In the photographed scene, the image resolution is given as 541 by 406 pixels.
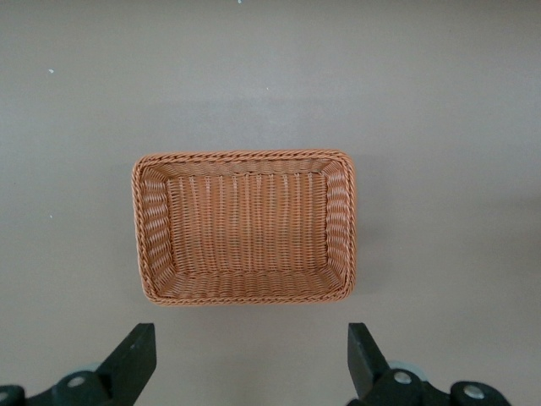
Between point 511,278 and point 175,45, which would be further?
point 511,278

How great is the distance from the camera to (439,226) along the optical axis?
0.566 m

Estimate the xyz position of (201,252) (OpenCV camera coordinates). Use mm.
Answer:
(-124, 79, 567)

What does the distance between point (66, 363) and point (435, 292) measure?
2.207ft

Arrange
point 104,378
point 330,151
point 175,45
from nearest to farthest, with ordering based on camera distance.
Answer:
point 104,378
point 330,151
point 175,45

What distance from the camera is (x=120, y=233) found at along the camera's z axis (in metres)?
0.564

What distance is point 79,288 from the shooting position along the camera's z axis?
573mm

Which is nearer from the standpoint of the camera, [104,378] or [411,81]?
[104,378]

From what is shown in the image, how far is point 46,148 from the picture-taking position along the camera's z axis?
551 millimetres

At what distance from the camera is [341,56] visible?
54.0 centimetres

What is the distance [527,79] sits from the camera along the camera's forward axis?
54.3cm

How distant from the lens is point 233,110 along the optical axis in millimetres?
547

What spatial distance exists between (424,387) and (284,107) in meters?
0.499

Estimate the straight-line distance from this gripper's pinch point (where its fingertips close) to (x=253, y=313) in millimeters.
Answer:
433

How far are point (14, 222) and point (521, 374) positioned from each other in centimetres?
93.8

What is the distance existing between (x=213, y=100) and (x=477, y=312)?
591mm

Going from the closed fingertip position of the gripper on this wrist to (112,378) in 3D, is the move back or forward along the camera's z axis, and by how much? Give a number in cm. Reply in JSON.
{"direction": "back", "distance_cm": 5.1}

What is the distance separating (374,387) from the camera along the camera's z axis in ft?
0.346

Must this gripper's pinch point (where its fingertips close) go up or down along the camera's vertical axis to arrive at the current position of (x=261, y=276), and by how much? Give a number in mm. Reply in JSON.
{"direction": "down", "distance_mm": 57}

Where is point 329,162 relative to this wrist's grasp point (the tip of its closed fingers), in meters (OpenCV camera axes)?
(0.096, -0.129, 0.338)

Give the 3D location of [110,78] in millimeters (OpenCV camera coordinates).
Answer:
(-271, -214, 542)

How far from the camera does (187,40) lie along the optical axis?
0.537 meters

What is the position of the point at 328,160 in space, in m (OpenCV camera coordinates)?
(0.083, -0.069, 0.491)

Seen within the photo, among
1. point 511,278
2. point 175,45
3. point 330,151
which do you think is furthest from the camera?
point 511,278

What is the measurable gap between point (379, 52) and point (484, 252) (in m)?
0.388

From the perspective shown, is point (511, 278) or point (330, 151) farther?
point (511, 278)

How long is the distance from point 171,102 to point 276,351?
469 mm
